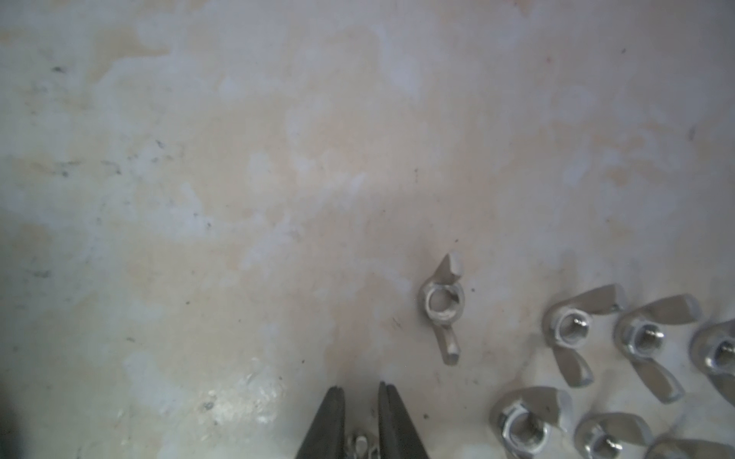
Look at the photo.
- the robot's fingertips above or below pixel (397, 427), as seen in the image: above
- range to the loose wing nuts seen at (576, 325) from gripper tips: 0.08 meters
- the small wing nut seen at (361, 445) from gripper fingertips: 0.02 meters
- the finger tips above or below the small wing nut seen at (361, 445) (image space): above
